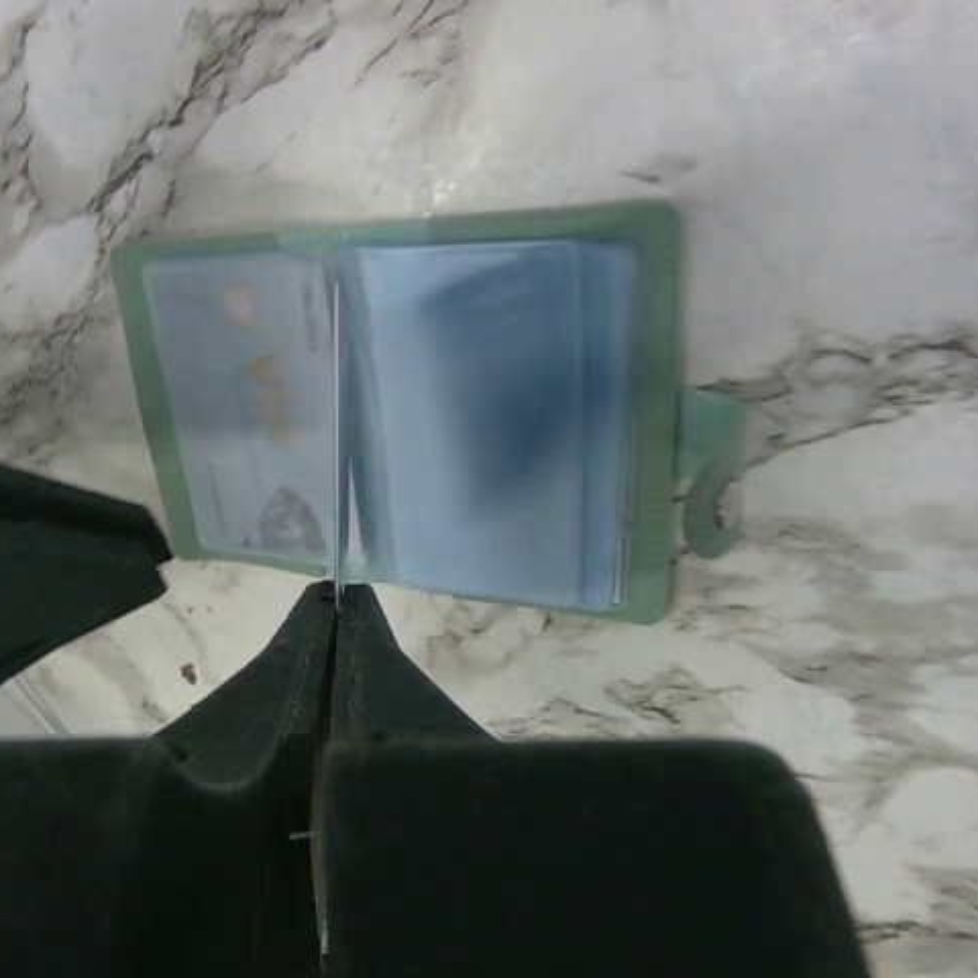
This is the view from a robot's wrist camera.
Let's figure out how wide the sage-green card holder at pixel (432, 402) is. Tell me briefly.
It measures about 105 millimetres.
